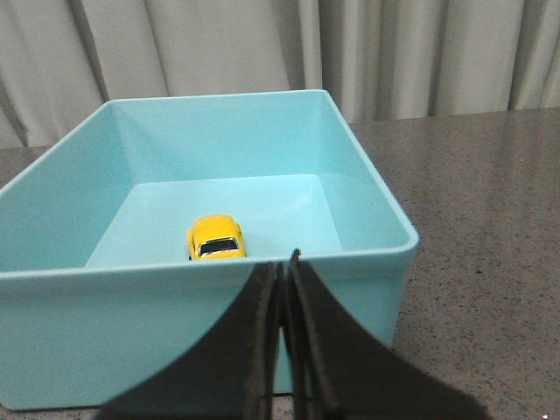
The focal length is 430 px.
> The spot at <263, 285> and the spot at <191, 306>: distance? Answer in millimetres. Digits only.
113
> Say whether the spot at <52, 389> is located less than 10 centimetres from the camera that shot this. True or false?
false
